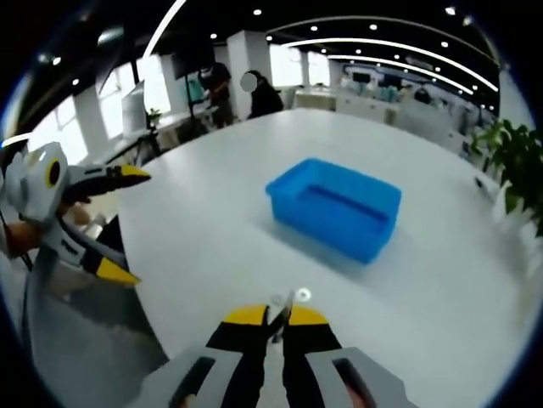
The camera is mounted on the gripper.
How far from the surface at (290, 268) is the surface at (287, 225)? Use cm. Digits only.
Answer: 7.1
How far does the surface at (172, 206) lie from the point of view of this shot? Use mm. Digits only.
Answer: 324
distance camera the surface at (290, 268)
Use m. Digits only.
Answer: 0.208
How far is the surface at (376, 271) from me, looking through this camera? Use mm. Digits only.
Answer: 189
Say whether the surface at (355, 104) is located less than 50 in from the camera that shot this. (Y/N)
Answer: N
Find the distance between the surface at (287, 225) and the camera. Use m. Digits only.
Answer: 0.260
